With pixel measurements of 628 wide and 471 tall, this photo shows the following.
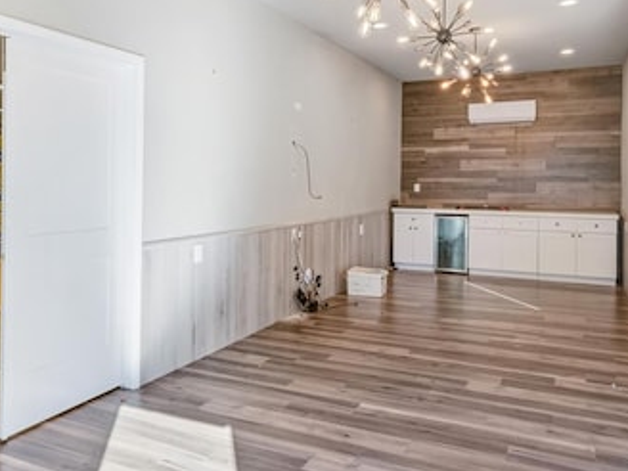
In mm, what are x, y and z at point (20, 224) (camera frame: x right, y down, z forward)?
(-1530, -62, 3041)

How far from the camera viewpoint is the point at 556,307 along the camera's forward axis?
248 inches

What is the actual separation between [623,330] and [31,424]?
475cm

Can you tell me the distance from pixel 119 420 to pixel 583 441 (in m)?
2.43

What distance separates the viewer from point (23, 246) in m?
3.06

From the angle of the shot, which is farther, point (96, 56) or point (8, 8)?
point (96, 56)

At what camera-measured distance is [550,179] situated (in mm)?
8432

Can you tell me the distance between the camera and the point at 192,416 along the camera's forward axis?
338 centimetres

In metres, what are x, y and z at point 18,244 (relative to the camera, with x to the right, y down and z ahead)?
(-1.53, 0.04, 3.04)

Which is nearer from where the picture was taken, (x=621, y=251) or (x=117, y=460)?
(x=117, y=460)

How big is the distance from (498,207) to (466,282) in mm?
1363

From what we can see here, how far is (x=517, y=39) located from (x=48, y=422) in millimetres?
5812

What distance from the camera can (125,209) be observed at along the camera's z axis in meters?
3.70

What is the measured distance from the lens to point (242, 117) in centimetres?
483

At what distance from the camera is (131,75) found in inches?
144

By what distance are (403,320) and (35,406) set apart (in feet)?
11.0

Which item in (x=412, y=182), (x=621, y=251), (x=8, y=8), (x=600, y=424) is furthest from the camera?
(x=412, y=182)

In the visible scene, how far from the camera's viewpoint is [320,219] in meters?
6.46

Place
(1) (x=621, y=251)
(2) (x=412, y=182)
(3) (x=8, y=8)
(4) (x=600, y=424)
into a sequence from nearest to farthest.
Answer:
(3) (x=8, y=8)
(4) (x=600, y=424)
(1) (x=621, y=251)
(2) (x=412, y=182)

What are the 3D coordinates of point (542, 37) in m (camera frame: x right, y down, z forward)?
(2.51, -2.19, 6.34)

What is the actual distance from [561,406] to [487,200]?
5.60 meters

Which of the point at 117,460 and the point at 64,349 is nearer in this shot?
the point at 117,460

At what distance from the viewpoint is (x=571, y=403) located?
3.60m
